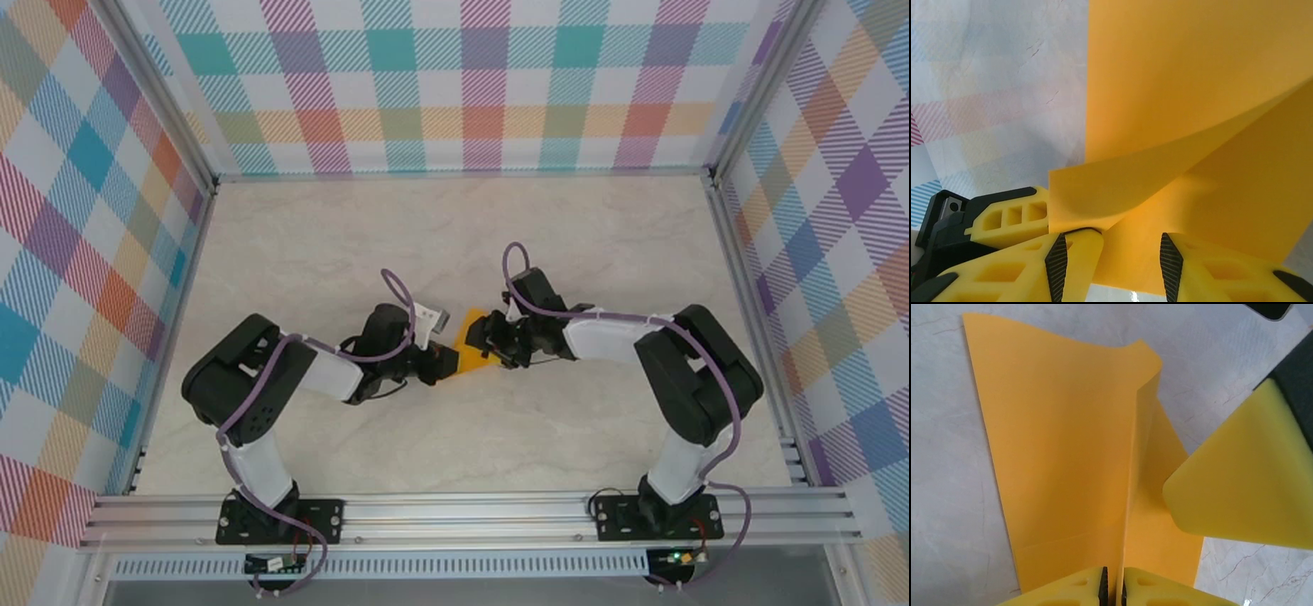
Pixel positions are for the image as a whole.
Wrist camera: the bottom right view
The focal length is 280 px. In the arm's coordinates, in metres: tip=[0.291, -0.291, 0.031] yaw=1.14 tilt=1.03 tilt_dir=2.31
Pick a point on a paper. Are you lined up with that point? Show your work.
Paper: pixel (1065, 446)
Where the gripper would land if it went straight down: (1092, 585)
Offset right in the picture ≈ -0.017 m
Offset up in the picture ≈ 0.053 m
Picture right, in the arm's axes = (cos(yaw), sin(yaw)) = (cos(1.14), sin(1.14)) = (0.418, 0.909)
Picture up, in the arm's axes = (-sin(yaw), cos(yaw)) = (-0.909, 0.418)
Move = offset right × picture right + offset up × picture up = -0.017 × (0.418, 0.909) + 0.053 × (-0.909, 0.418) = (-0.055, 0.007) m
New position = tip + move = (0.291, -0.291) + (-0.055, 0.007) = (0.236, -0.284) m
Length of the move = √((-0.055)² + 0.007²) = 0.055 m
Lined up (within 0.02 m)? 0.055 ≥ 0.02, so no
